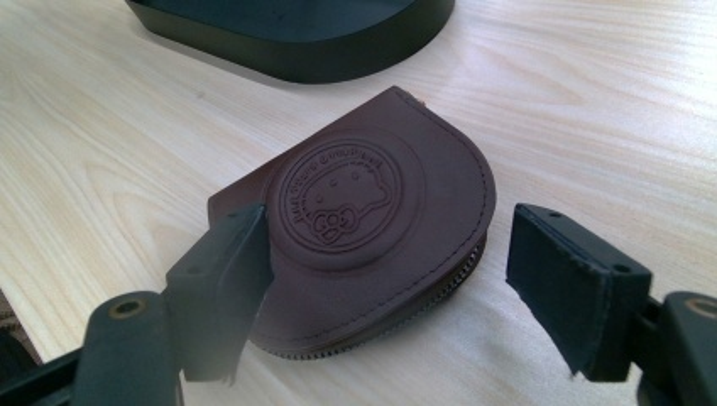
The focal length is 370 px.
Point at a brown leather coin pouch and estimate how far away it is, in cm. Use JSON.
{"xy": [377, 193], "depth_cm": 13.6}
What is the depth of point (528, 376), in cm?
12.2
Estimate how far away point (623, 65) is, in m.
0.183
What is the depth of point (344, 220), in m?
0.135
